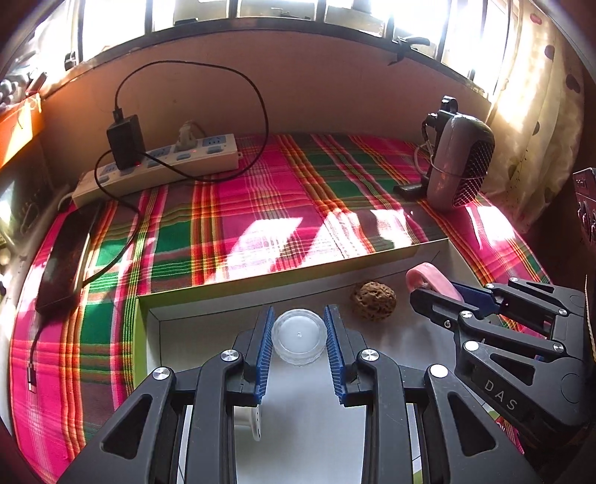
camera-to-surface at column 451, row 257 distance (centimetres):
16.9
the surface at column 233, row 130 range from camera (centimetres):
34.3
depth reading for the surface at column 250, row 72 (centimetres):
27.3
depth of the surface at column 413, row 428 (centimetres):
10.2
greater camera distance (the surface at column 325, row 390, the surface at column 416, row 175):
surface at column 416, row 175
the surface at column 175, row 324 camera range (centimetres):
13.8
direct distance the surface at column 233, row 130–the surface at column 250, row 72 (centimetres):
10.8
